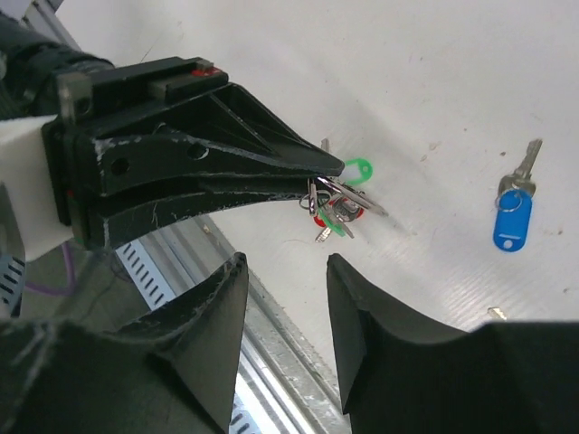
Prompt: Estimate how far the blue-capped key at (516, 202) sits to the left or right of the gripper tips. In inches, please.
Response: right 6.9 inches

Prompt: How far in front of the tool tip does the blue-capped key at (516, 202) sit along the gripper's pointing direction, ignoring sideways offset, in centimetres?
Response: about 10.1 centimetres

